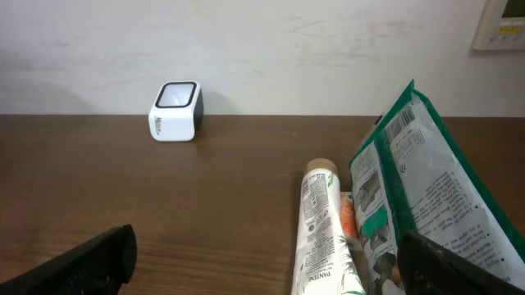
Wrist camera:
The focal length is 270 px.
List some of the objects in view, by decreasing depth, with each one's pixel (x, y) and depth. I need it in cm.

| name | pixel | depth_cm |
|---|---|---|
| white cube device | [176, 113] | 51.2 |
| white wall thermostat | [502, 24] | 47.8 |
| white Pantene tube | [324, 265] | 23.1 |
| green and white bag | [410, 174] | 22.6 |

